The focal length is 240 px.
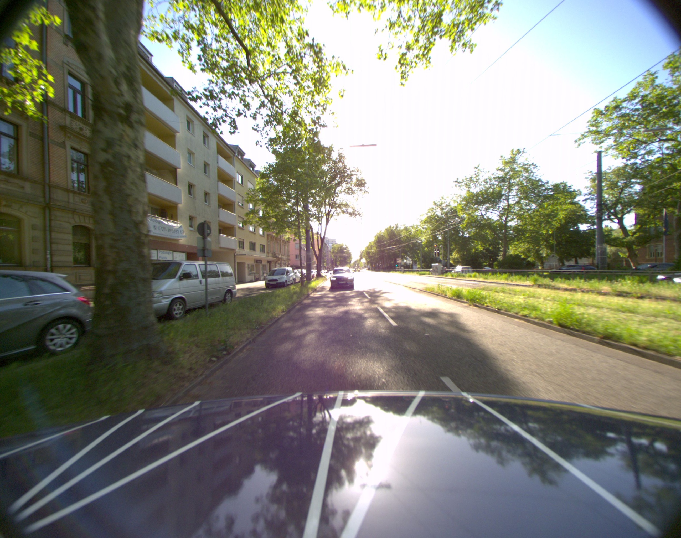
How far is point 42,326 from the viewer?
398 cm

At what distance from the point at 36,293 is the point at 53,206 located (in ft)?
34.8

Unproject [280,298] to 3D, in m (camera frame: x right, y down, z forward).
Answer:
(-2.94, 1.25, 11.42)

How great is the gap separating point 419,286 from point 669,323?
38.9ft

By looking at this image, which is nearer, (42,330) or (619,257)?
(42,330)

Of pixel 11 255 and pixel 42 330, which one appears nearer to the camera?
pixel 42 330

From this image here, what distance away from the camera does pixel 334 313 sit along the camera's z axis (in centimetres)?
905

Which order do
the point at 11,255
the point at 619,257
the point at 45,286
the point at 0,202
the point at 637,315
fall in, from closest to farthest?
the point at 45,286
the point at 637,315
the point at 0,202
the point at 11,255
the point at 619,257

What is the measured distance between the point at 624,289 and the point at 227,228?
104ft

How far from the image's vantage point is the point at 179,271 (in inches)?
292

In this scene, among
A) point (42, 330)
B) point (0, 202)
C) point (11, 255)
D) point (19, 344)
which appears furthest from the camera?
point (11, 255)

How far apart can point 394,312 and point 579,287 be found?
10387 millimetres

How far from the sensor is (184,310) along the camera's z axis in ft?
24.2

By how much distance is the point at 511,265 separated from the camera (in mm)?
33030

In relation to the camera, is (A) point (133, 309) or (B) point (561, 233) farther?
(B) point (561, 233)

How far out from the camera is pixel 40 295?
409 centimetres

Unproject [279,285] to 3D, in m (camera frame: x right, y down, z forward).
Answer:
(-5.05, 1.14, 19.27)

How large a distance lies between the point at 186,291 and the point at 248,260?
25850 mm

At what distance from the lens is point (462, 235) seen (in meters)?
45.9

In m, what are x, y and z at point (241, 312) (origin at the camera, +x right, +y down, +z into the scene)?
(-3.45, 1.39, 8.18)

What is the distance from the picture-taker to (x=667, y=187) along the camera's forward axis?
17631 mm

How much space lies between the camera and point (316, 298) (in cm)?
1428

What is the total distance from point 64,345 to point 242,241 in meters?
29.1
